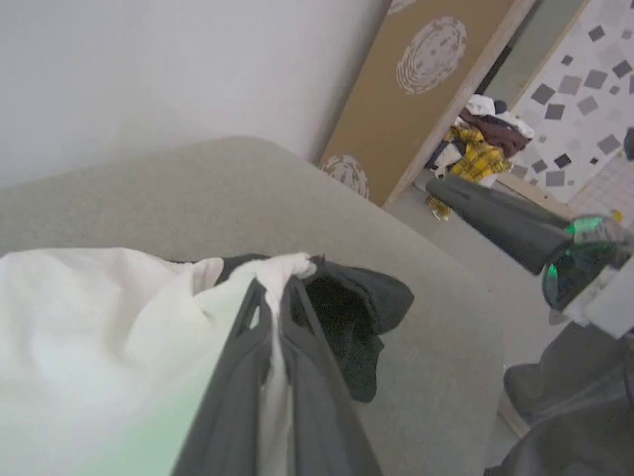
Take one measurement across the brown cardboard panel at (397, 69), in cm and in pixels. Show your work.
Actual size ≈ 23.6 cm
Edges: (370, 52), (449, 103)
Size in the image = sqrt((449 - 370)^2 + (103 - 52)^2) = 94 px
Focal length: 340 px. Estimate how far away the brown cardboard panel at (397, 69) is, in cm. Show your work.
Distance from the camera = focal length * actual size / size in the image = 340 * 23.6 / 94 = 85.4 cm
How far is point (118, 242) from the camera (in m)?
0.290
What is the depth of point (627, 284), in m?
0.141
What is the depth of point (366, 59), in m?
0.851
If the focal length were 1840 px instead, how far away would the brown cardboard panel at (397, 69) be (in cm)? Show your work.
Distance from the camera = focal length * actual size / size in the image = 1840 * 23.6 / 94 = 462.0 cm
